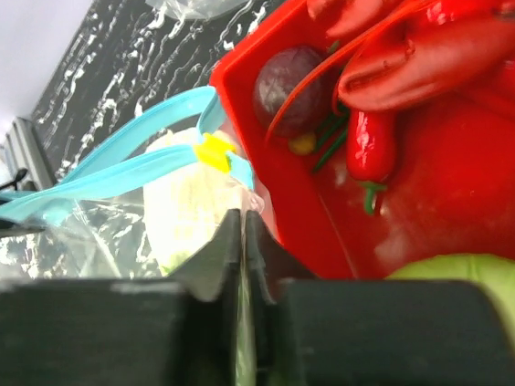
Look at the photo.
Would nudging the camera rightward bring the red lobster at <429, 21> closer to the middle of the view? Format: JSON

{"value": "yes"}

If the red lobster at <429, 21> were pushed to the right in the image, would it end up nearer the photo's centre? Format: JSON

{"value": "no"}

